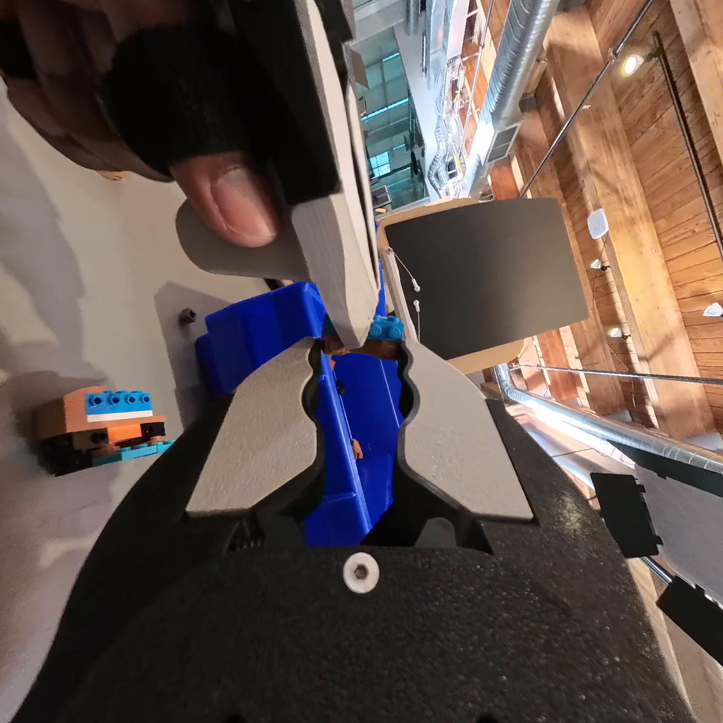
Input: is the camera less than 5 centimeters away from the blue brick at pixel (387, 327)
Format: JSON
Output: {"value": false}
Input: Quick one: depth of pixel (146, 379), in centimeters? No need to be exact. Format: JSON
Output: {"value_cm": 19}
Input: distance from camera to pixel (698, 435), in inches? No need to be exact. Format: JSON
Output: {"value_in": 113}
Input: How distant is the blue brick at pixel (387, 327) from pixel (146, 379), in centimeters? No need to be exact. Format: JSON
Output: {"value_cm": 16}
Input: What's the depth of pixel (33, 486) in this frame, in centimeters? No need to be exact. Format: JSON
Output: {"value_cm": 12}
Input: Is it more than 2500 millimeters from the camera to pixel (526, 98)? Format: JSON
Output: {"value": true}
